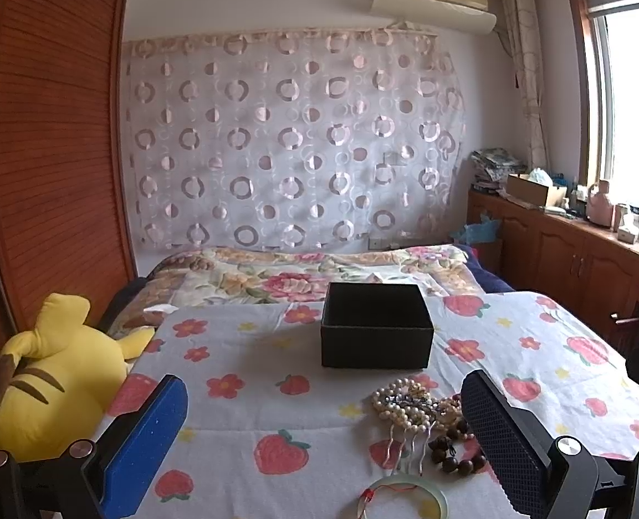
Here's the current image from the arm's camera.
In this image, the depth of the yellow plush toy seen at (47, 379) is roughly 0.44 m.
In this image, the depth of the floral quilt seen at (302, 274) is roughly 1.38 m.
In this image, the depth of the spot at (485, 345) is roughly 0.41 m.
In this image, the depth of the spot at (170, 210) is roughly 2.12 m.
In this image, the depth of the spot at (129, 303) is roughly 1.03 m.
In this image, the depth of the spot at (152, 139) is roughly 1.95 m.
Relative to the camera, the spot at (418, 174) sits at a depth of 2.21 m.
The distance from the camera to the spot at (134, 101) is 1.85 m.
